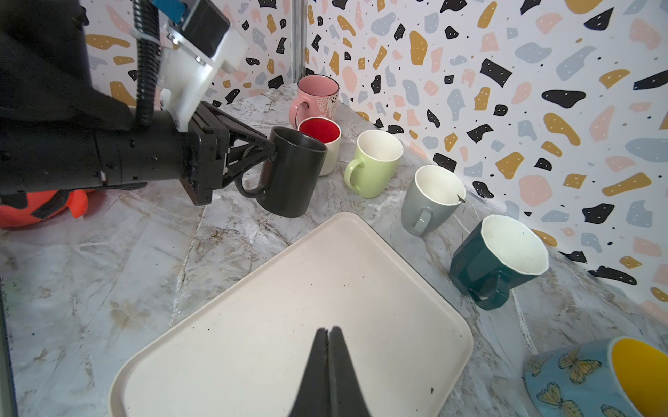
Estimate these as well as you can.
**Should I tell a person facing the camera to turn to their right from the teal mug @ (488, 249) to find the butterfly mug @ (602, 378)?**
no

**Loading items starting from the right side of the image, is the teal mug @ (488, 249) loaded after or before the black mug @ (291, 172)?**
before

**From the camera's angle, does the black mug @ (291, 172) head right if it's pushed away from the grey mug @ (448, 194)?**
no

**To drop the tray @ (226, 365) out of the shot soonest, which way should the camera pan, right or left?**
right

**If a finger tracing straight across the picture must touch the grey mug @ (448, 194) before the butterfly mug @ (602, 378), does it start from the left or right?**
left

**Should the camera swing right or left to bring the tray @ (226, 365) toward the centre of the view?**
left

